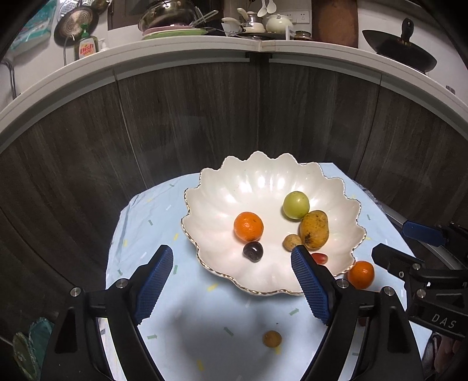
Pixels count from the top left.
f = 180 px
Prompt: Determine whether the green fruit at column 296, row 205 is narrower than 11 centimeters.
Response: Yes

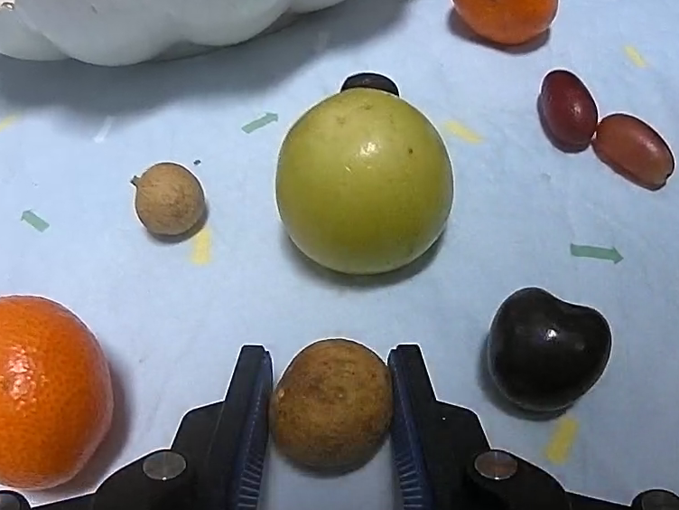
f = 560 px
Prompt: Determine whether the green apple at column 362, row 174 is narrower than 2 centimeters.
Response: No

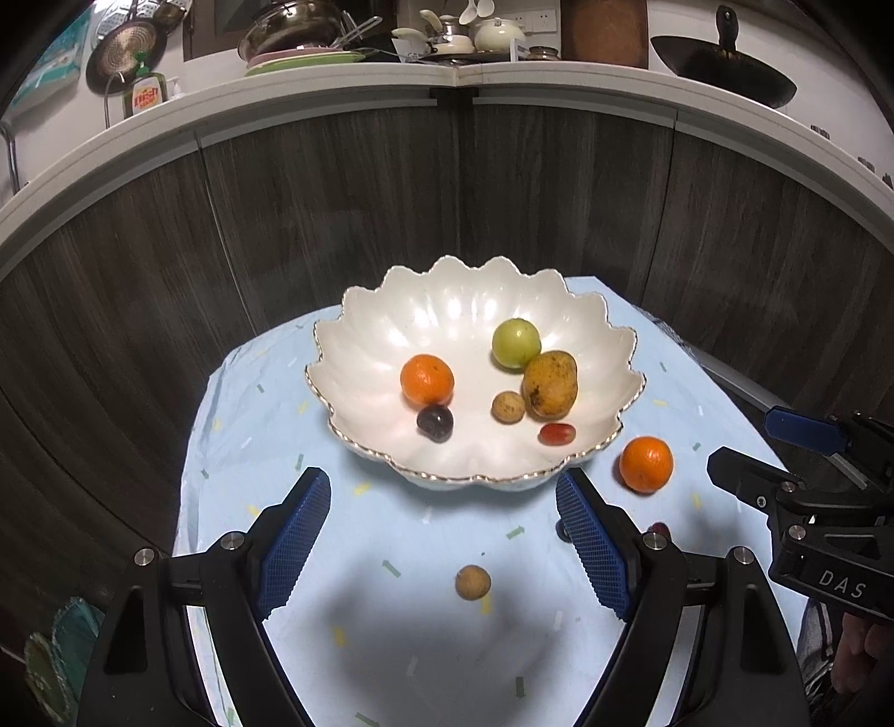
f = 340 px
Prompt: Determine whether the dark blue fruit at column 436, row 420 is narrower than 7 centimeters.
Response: Yes

